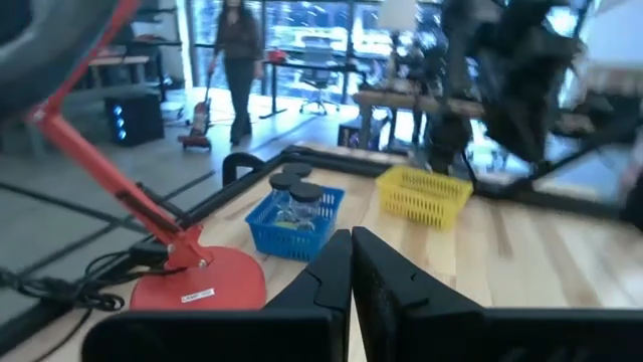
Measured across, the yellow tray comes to 6 inches.
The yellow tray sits 22 inches from the camera.
